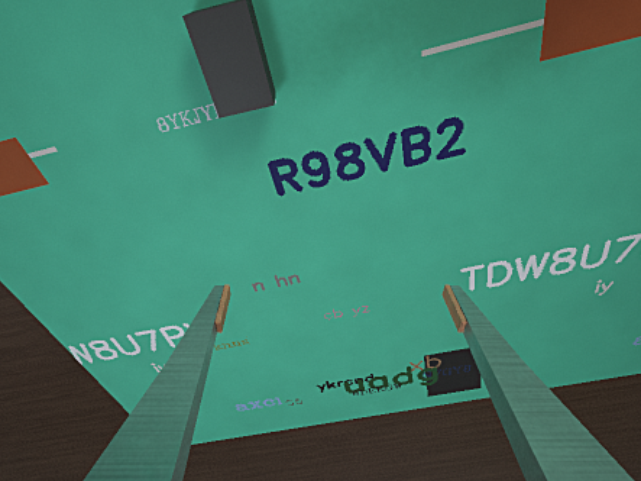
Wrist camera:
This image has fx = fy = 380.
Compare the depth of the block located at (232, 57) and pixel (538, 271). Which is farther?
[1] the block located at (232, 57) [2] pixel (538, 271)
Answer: 2
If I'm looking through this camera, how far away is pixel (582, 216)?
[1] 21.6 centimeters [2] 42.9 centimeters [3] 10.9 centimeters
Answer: 1
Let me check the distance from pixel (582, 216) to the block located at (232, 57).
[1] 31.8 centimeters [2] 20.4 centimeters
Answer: 2
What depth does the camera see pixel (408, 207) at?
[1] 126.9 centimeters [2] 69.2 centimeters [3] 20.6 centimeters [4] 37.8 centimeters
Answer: 3
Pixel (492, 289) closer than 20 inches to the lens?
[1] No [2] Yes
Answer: 2
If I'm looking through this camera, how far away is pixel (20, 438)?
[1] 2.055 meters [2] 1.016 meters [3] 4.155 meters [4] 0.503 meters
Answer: 1
